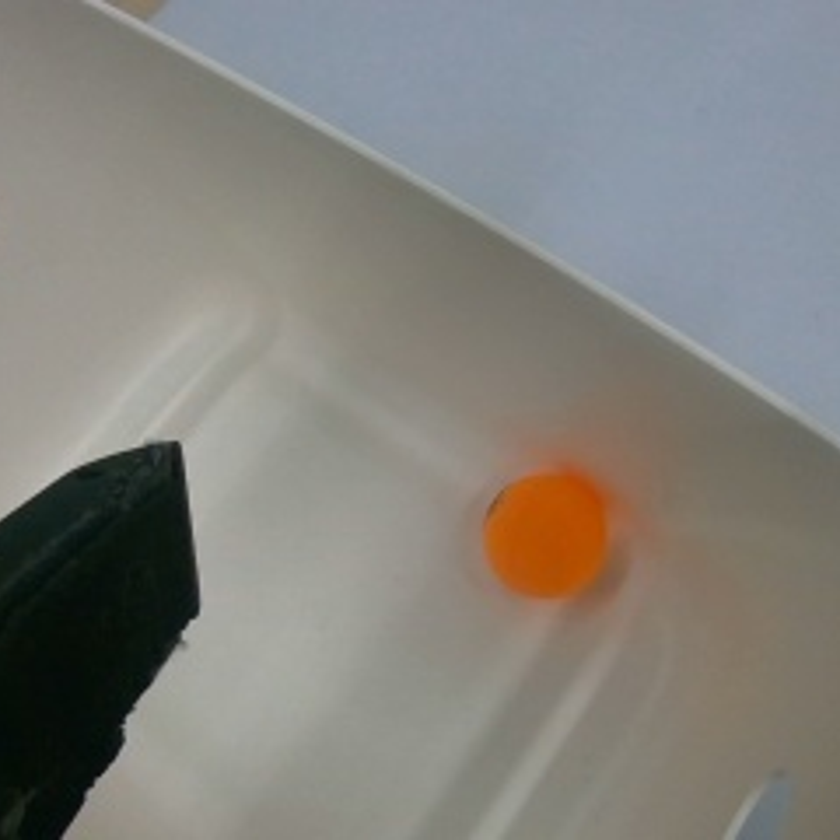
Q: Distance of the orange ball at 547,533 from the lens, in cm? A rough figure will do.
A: The orange ball at 547,533 sits about 25 cm away.
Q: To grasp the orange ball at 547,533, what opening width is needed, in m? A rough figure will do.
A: 0.04 m wide.
